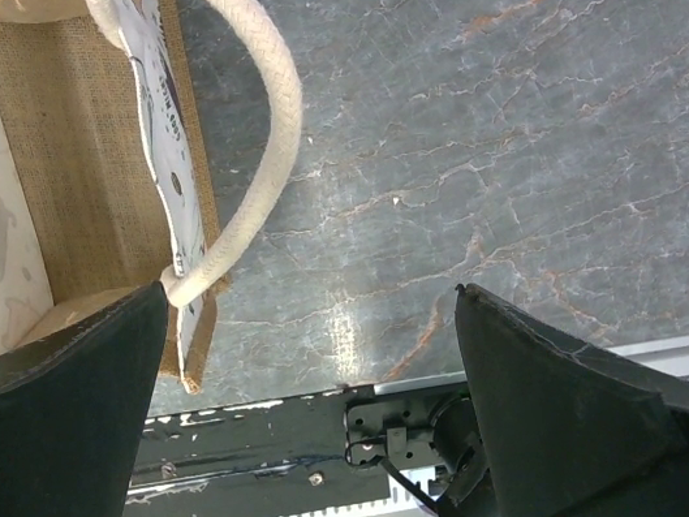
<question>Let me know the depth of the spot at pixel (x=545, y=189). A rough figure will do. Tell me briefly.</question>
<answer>Looks like 0.41m.</answer>
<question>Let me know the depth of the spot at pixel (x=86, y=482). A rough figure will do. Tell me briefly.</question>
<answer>Looks like 0.09m.</answer>
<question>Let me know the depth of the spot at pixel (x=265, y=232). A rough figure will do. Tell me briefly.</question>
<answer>Looks like 0.38m.</answer>
